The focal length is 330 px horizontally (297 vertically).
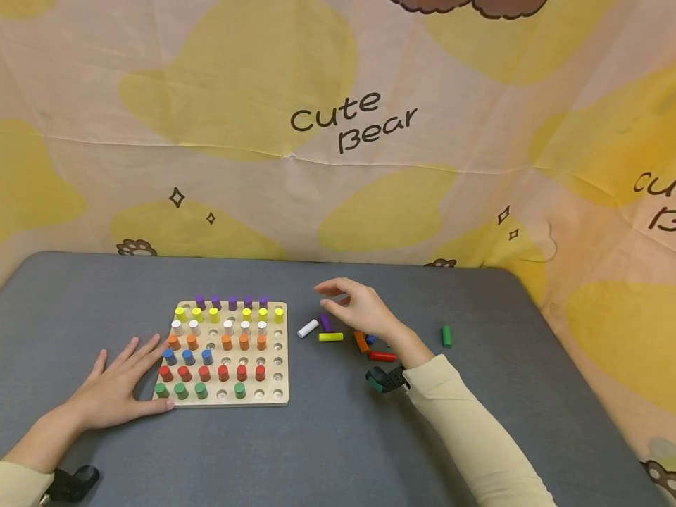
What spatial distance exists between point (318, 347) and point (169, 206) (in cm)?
37.3

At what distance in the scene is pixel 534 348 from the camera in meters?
0.643

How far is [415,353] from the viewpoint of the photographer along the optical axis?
17.34 inches

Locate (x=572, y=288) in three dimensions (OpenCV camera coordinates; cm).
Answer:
(40.3, 6.8, 62.5)

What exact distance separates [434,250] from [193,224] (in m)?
0.485

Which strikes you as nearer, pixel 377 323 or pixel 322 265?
pixel 377 323

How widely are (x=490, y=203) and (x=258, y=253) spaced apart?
0.457m

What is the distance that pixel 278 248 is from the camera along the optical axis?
2.136 ft

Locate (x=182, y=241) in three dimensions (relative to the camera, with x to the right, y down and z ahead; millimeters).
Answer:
(-303, -27, 619)

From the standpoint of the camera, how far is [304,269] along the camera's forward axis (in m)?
0.697

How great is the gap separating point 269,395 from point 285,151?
0.400 meters

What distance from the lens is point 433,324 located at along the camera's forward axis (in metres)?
0.642

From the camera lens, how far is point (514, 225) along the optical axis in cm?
73.2

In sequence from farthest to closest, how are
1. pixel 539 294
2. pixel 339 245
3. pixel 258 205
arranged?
pixel 539 294 > pixel 339 245 > pixel 258 205

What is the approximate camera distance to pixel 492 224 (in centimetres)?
71.4

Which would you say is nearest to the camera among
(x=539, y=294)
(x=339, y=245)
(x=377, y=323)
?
(x=377, y=323)

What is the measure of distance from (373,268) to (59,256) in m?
0.641

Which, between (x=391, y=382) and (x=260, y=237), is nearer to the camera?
(x=391, y=382)

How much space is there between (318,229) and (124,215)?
348 mm

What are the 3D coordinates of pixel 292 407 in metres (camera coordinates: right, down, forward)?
(-0.067, 0.249, 0.479)

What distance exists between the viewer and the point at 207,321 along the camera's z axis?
0.538m

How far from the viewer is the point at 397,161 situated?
1.754 feet

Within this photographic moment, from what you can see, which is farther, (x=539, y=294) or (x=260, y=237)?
(x=539, y=294)
